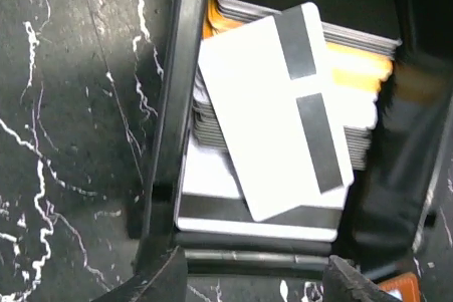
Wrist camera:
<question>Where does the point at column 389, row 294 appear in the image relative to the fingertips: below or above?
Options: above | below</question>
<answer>below</answer>
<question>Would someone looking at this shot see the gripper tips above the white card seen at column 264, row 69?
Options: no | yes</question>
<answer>no</answer>
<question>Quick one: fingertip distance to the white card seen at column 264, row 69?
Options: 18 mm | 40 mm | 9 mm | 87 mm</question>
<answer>87 mm</answer>
